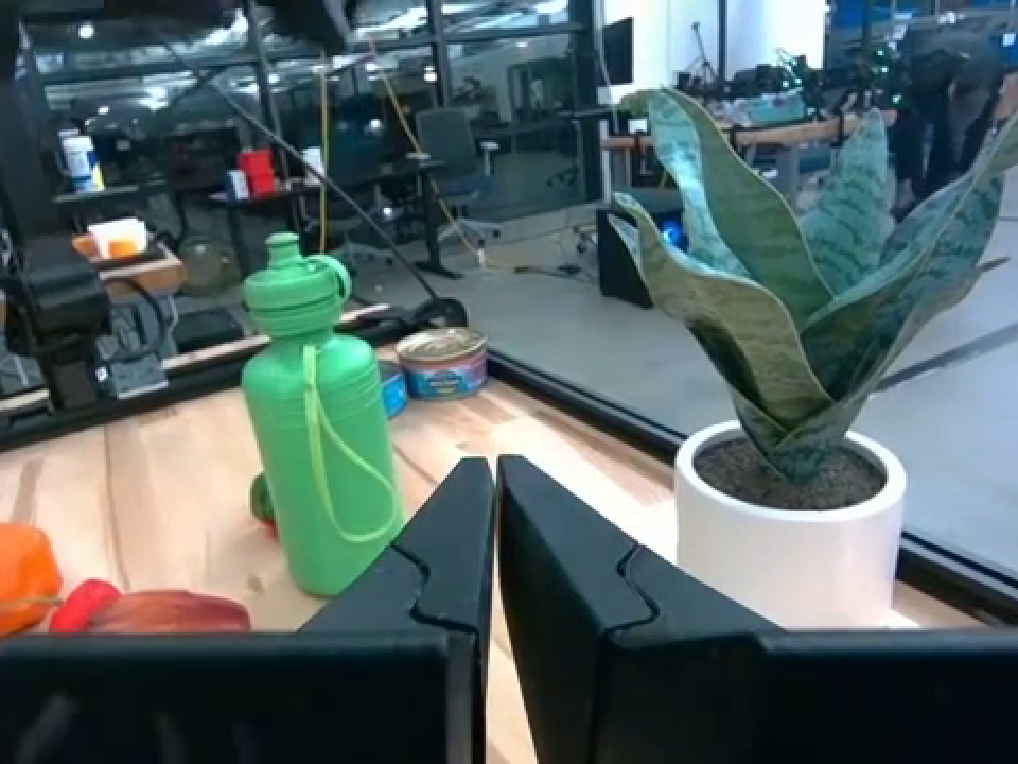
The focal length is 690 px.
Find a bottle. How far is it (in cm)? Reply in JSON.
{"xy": [308, 380], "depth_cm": 33.6}
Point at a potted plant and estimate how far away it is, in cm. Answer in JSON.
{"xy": [804, 296], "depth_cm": 26.0}
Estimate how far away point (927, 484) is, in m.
1.88
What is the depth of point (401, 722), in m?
0.04
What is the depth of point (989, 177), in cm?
20.9
